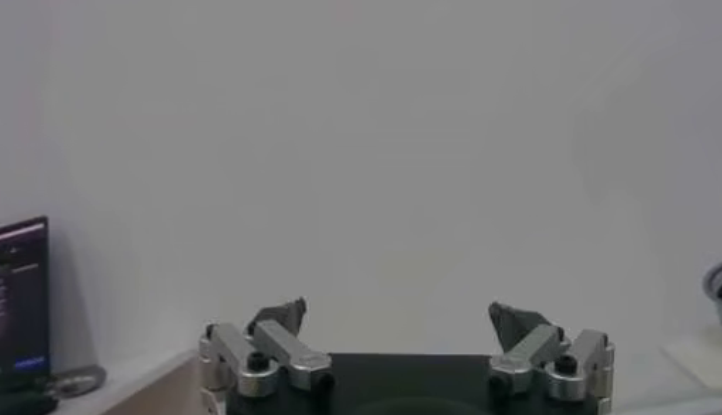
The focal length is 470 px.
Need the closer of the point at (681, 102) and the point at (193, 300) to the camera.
The point at (681, 102) is closer.
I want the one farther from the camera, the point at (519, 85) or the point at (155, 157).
Probably the point at (155, 157).
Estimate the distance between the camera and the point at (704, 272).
That's 568 millimetres.
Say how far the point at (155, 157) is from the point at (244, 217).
About 172 millimetres.
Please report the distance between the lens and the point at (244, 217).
Roughly 700 millimetres.
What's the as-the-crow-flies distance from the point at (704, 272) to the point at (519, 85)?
Straight line: 333 millimetres.
